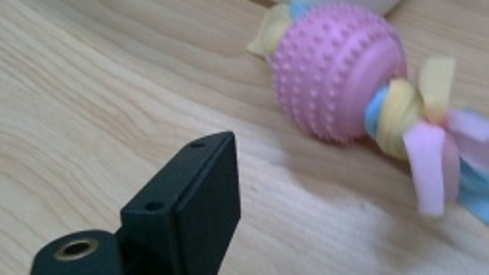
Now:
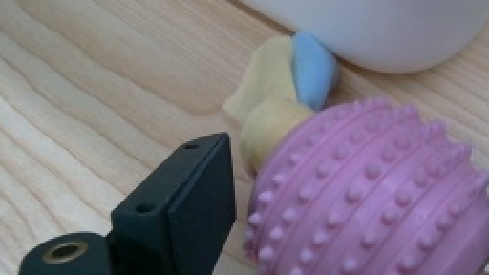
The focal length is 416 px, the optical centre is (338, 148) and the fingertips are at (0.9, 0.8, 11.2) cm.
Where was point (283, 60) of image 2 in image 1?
[284, 11]
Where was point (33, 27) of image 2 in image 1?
[117, 18]
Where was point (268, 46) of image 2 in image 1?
[273, 10]
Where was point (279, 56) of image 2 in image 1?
[281, 10]
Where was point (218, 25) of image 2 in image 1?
[239, 11]
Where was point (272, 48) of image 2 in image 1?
[276, 11]
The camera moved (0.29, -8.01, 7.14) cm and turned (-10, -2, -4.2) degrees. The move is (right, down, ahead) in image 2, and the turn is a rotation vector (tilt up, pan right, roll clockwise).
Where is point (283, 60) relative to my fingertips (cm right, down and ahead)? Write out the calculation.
Match in image 1: (284, 11)
Lens distortion: small
With the camera's turn undone = (284, 11) rotated by (10, 2, 4.2) degrees = (309, -78)
Shift in y = -78 - 60 = -138 px
Pixels from centre = -78 - 148 = -226 px
Depth = (focal length × move down - pixels from centre × move ahead) / shift = (416 × (-8.01) - (-226) × 7.14) / (-138) = (-3332.16 - (-1613.64)) / (-138) = -1718.52 / (-138) = 12.5 cm
Right of the camera = (x - centre x) × depth / focal length = (283 - 338) × 12.5 / 416 = -1.7 cm
Down from the camera = (y - centre y) × depth / focal length = (60 - 148) × 12.5 / 416 = -2.6 cm
From the fingertips = (right, down, depth) - fingertips = (-1.7, -2.6, 12.5) - (0.9, 0.8, 11.2) = (-2.6, -3.4, 1.3) cm
Between the fingers? no
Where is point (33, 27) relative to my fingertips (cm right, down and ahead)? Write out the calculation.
Match in image 1: (117, 18)
Lens distortion: small
With the camera's turn undone = (117, 18) rotated by (10, 2, 4.2) degrees = (133, -81)
Shift in y = -81 - 27 = -108 px
Pixels from centre = -81 - 148 = -229 px
Depth = (focal length × move down - pixels from centre × move ahead) / shift = (416 × (-8.01) - (-229) × 7.14) / (-108) = (-3332.16 - (-1635.06)) / (-108) = -1697.1 / (-108) = 15.7 cm
Right of the camera ≈ -11.7 cm
Down from the camera ≈ -4.6 cm
From the fingertips = (right, down, depth) - fingertips = (-11.7, -4.6, 15.7) - (0.9, 0.8, 11.2) = (-12.6, -5.4, 4.5) cm
Between the fingers? no
